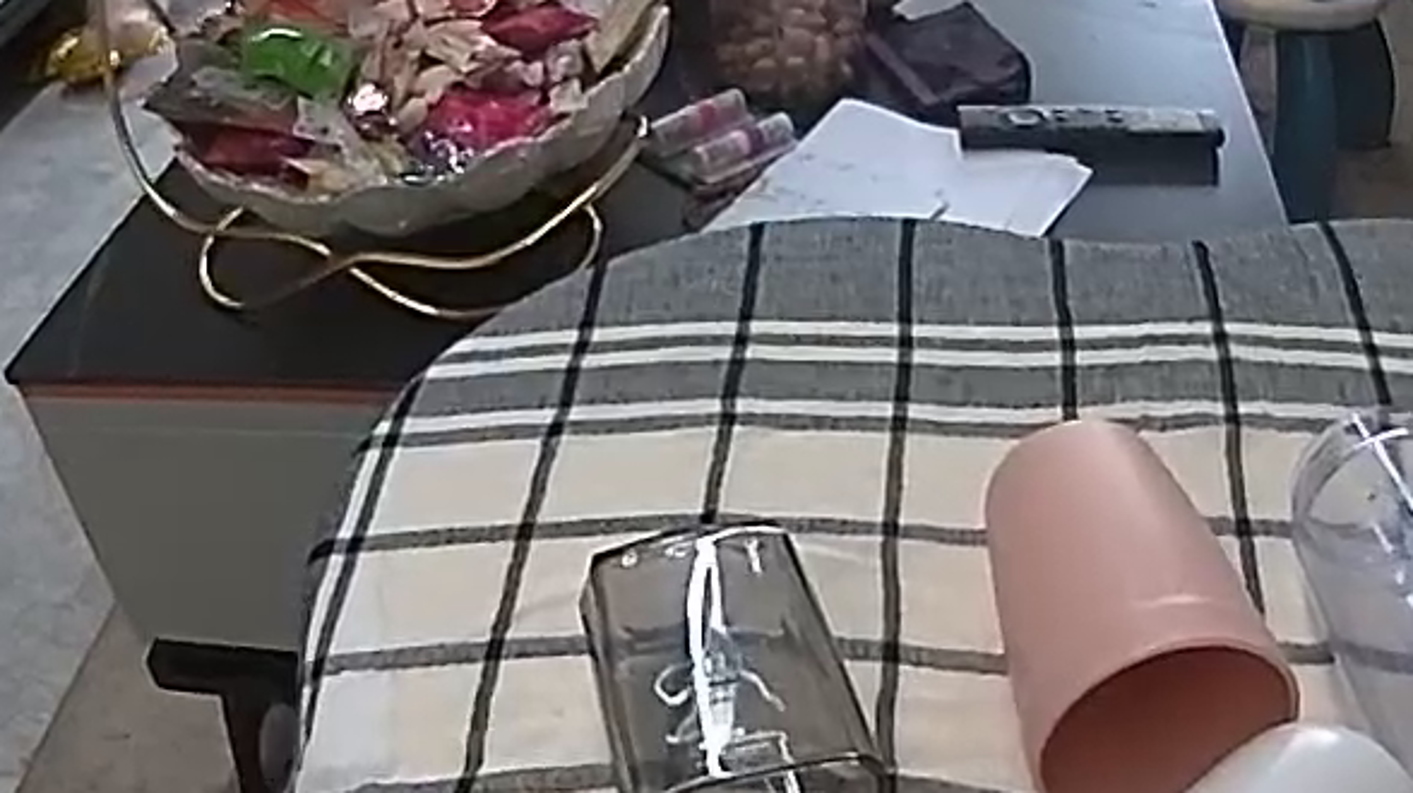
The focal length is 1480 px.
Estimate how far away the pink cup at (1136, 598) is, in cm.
39.9
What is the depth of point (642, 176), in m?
0.842
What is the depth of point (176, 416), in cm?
75.3
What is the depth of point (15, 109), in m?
2.017
